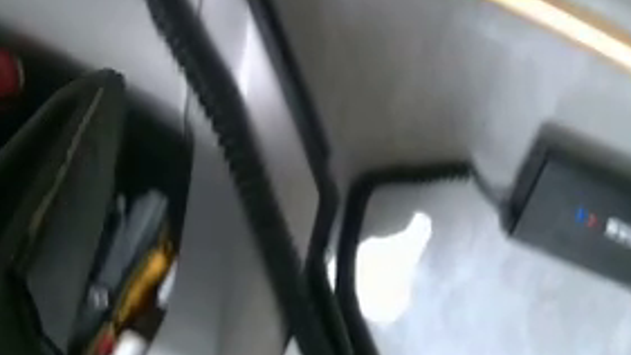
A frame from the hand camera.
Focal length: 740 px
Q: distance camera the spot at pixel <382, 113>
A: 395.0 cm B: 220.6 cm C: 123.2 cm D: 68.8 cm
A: D
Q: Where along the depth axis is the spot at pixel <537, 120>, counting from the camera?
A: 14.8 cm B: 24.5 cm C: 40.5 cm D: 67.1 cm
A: D
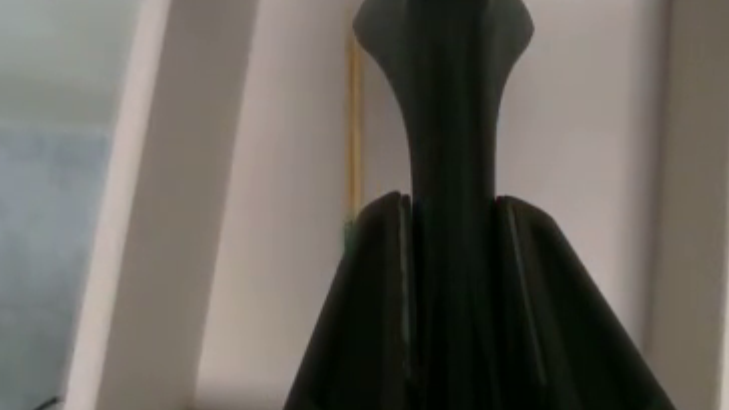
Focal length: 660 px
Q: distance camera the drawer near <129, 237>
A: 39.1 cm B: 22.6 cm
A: A
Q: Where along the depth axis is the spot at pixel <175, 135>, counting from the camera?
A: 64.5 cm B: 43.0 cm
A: B
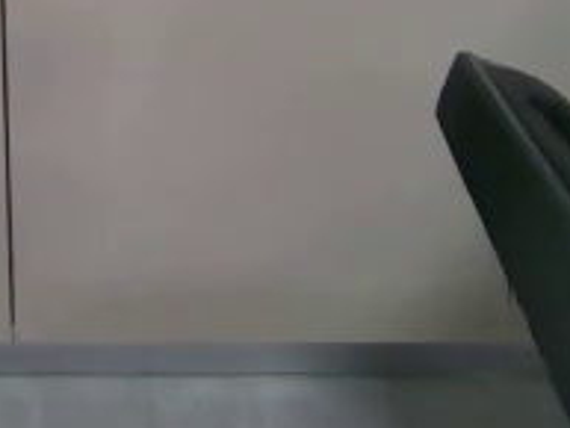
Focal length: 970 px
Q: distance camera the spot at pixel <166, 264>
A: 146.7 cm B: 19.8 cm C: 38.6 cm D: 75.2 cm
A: D
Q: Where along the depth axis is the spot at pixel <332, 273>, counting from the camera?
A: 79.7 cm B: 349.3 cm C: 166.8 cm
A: A
